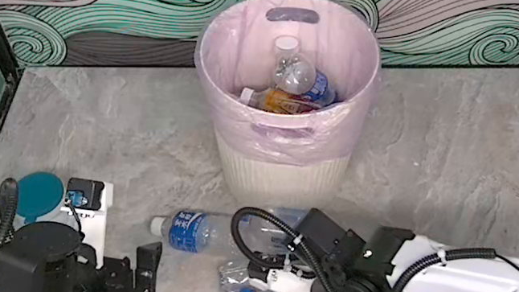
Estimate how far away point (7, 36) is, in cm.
121.4
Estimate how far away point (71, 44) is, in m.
1.234
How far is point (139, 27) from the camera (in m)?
1.221
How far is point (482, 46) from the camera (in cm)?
124.0
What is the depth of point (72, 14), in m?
1.172
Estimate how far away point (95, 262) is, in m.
0.618
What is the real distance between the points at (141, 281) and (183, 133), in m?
0.505
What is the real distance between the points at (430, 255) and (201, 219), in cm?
43.7
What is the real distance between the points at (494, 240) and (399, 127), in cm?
27.3
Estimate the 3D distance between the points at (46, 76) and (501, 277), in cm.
99.8
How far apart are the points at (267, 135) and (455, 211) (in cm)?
43.0
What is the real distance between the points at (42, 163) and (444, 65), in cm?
84.6
